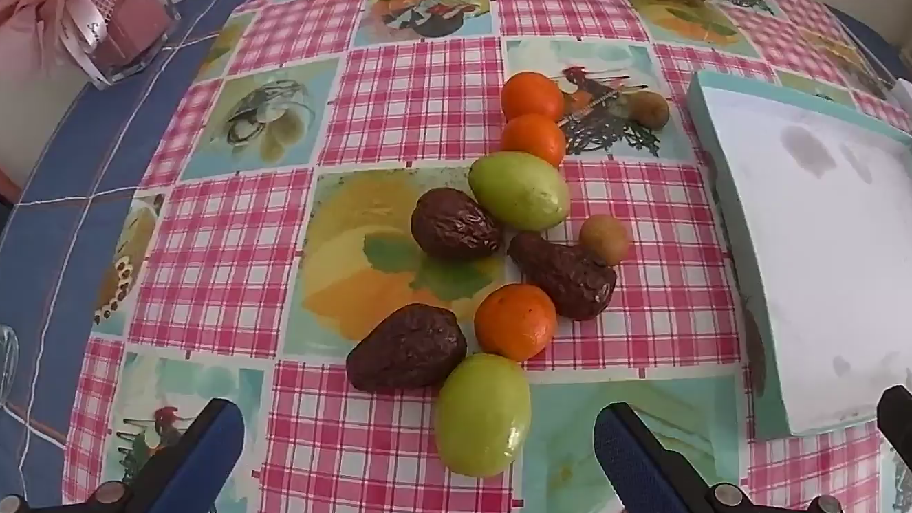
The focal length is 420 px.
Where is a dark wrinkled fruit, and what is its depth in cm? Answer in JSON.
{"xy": [417, 345], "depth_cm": 17.3}
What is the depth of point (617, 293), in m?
0.198
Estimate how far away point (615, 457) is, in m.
0.086
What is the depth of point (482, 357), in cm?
16.7
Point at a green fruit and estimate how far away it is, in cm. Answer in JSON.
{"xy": [482, 410], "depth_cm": 15.4}
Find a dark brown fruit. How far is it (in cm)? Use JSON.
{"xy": [451, 227], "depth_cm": 19.7}
